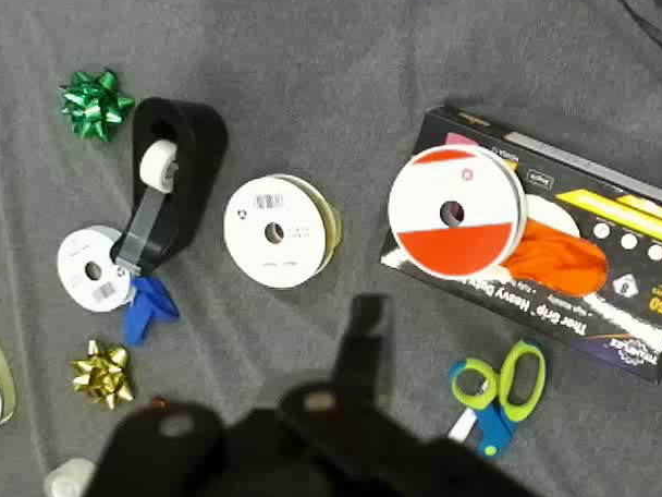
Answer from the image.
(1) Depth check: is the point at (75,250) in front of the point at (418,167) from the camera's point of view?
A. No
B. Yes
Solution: A.
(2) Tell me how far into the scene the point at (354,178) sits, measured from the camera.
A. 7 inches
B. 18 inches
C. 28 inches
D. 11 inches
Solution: C.
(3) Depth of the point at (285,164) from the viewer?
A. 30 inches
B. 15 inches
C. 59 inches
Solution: A.
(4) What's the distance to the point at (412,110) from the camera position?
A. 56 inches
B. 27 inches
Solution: B.
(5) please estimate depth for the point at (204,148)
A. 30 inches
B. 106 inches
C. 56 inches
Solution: A.
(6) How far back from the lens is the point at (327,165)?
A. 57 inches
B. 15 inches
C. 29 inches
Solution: C.
